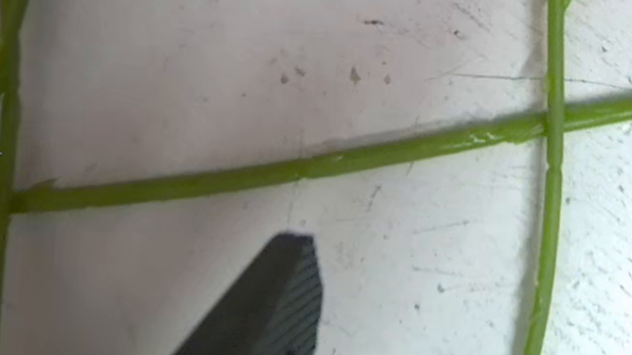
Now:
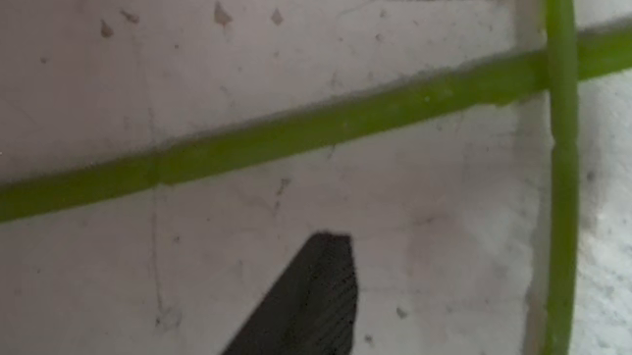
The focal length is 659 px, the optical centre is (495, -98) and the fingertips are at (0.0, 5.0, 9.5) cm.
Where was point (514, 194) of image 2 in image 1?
[519, 209]
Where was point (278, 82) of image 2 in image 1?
[382, 121]
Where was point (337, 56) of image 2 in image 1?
[420, 107]
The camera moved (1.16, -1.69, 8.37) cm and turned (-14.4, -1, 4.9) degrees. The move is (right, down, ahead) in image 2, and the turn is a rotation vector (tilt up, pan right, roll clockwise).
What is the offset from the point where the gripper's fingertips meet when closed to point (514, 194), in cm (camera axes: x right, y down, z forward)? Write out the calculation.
Same point in image 1: (519, 209)
Lens distortion: small
With the camera's turn undone = (519, 209) rotated by (14.4, 1, -4.9) degrees = (546, 22)
Disparity in y = 22 - 194 = -172 px
Pixels from centre = 22 - (-98) = 120 px
Depth = (focal length * move down - pixels from centre * move ahead) / disparity = (659 * (-1.69) - 120 * 8.37) / (-172) = (-1113.71 - 1004.4) / (-172) = -2118.11 / (-172) = 12.3 cm
Right of the camera ~ 0.4 cm
Down from the camera ~ 5.1 cm
Offset = (right, down, depth) - fingertips = (0.4, 5.1, 12.3) - (0.0, 5.0, 9.5) = (0.4, 0.1, 2.8) cm
Between the fingers? no
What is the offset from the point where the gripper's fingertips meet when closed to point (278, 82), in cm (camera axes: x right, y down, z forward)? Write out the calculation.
Same point in image 1: (382, 121)
Lens distortion: small
With the camera's turn undone = (382, 121) rotated by (14.4, 1, -4.9) degrees = (410, -45)
Disparity in x = 410 - 278 = 132 px
Pixels from centre = 410 - 495 = -85 px
Depth = (focal length * move right - pixels from centre * move ahead) / disparity = (659 * 1.16 - (-85) * 8.37) / 132 = (764.44 - (-711.45)) / 132 = 1475.89 / 132 = 11.2 cm
Right of the camera ~ -3.7 cm
Down from the camera ~ 2.9 cm
Offset = (right, down, depth) - fingertips = (-3.7, 2.9, 11.2) - (0.0, 5.0, 9.5) = (-3.7, -2.1, 1.7) cm
Between the fingers? no
